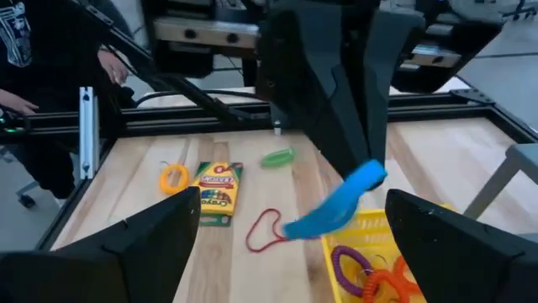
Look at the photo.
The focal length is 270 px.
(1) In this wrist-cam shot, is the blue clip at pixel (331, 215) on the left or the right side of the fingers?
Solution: right
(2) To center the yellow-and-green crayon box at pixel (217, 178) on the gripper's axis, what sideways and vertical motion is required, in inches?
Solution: 3.6 to the left, 5.0 down
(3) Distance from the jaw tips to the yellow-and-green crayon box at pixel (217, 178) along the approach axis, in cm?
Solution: 27.9
